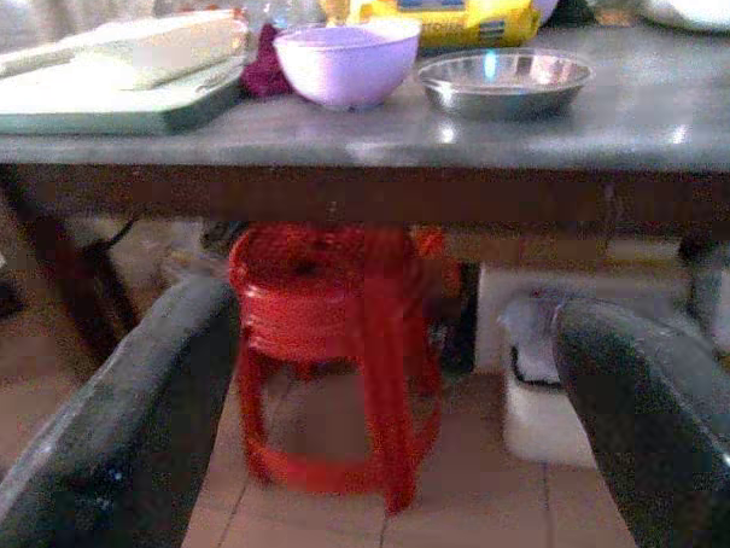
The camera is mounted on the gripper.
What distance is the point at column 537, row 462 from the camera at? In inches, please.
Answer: around 36 inches
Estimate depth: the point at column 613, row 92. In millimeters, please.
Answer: around 448 millimeters
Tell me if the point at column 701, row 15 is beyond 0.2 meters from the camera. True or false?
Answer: true
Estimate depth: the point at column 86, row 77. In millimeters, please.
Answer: around 502 millimeters
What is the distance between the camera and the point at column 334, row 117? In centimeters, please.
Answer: around 45 centimeters
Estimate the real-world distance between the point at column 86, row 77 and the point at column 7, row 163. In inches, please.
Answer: around 5 inches
